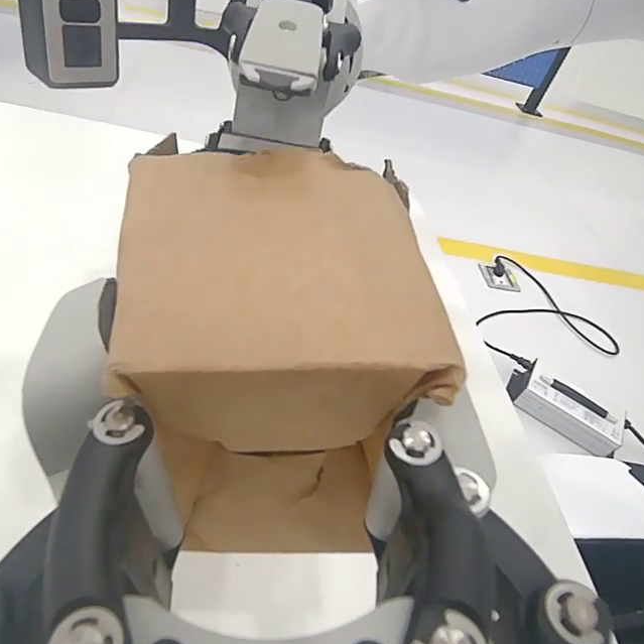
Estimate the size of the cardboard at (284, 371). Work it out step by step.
Real span ≈ 10.8 cm
Edges: (284, 149), (284, 550)
Apparent span = 550 - 149 = 401 px
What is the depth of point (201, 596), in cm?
22.9
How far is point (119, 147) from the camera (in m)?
0.488
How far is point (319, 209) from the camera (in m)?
0.118
